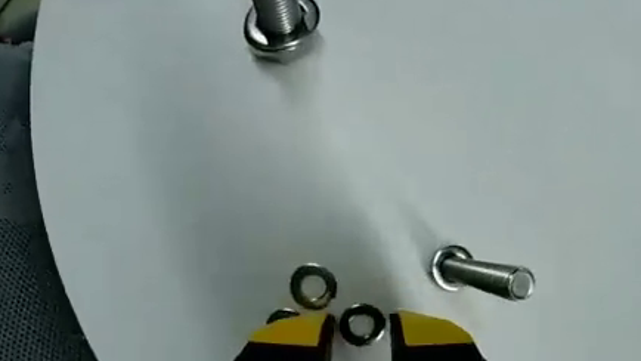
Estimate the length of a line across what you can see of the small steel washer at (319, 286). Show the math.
True size ≈ 1.9 cm
Edge pixels: (290, 286), (336, 286)
Size in pixels = 336 - 290 = 46 px
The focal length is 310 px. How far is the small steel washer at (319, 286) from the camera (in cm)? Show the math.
Distance from the camera = focal length × true size / size in pixels = 310 × 1.9 / 46 = 12.8 cm
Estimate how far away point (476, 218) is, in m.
0.13
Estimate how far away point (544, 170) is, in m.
0.14
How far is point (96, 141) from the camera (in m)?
0.13
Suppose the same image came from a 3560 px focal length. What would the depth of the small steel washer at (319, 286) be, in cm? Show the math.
Distance from the camera = focal length × true size / size in pixels = 3560 × 1.9 / 46 = 147.0 cm
